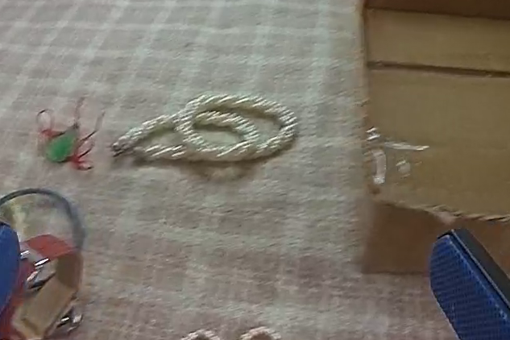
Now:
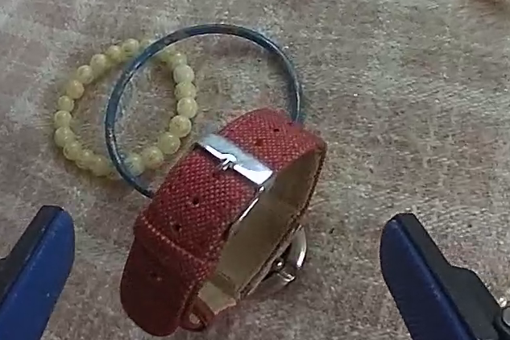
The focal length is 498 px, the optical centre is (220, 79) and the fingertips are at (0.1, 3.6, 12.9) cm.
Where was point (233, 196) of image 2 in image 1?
[27, 269]
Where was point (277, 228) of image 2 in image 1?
[61, 298]
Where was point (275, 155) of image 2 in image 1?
[51, 253]
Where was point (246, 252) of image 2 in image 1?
[43, 309]
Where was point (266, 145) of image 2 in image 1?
[47, 248]
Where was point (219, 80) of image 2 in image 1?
[38, 221]
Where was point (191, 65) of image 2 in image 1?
[23, 212]
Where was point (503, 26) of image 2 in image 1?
[207, 190]
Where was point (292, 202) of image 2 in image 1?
[69, 285]
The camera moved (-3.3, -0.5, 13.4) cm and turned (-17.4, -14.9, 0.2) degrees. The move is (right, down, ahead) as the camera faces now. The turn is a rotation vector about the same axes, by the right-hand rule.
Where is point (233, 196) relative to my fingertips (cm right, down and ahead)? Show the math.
Same point in image 1: (27, 269)
Lens distortion: too large to triangulate
Estimated depth ≈ 10.0 cm
Right of the camera = (x - centre x) · depth / focal length = (233 - 220) · 10.0 / 498 = 0.3 cm
Down from the camera = (y - centre y) · depth / focal length = (196 - 79) · 10.0 / 498 = 2.3 cm
From the fingertips = (right, down, depth) - fingertips = (0.3, 2.3, 10.0) - (0.1, 3.6, 12.9) = (0.2, -1.3, -2.9) cm
If I closed now, would that point be between the fingertips? no
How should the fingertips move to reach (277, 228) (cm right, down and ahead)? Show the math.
Same point in image 1: (61, 298)
Lens distortion: too large to triangulate
Estimated depth ≈ 12.8 cm
Right of the camera ≈ 1.5 cm
Down from the camera ≈ 4.0 cm
From the fingertips = (right, down, depth) - fingertips = (1.5, 4.0, 12.8) - (0.1, 3.6, 12.9) = (1.4, 0.4, -0.1) cm
If I closed now, would that point be between the fingertips? yes
